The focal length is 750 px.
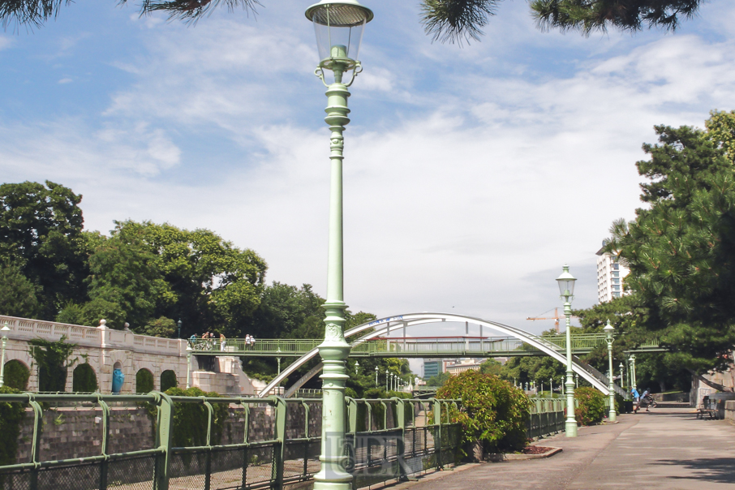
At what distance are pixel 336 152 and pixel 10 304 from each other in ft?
187

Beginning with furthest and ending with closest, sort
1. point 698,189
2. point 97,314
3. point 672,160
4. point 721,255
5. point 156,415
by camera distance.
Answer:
point 97,314 → point 672,160 → point 698,189 → point 721,255 → point 156,415

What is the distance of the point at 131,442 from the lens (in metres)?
8.77

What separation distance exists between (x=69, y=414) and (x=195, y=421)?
4.97 ft

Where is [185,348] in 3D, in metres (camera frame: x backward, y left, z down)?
(-71.38, 17.38, 9.87)

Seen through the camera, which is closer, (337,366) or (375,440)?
(337,366)

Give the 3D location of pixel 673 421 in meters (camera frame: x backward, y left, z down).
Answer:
(-40.99, -16.85, 9.71)

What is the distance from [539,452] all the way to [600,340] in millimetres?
50286

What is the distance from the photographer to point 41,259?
68.2m

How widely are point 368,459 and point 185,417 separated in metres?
4.45

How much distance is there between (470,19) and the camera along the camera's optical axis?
8346 millimetres

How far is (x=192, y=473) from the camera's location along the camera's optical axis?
27.4ft

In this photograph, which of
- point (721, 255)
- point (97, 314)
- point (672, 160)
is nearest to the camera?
point (721, 255)

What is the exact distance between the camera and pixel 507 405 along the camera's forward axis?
19.1m

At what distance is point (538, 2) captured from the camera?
30.2 feet

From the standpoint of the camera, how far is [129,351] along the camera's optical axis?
59.6 m

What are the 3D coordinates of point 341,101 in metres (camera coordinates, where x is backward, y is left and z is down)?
(-9.15, 0.31, -1.76)

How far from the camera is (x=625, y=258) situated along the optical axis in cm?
1847

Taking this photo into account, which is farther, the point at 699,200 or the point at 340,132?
the point at 699,200

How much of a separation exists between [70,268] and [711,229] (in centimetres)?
6831

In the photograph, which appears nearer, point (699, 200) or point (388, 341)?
point (699, 200)

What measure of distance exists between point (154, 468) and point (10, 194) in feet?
210

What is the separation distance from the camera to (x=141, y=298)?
73.2 metres
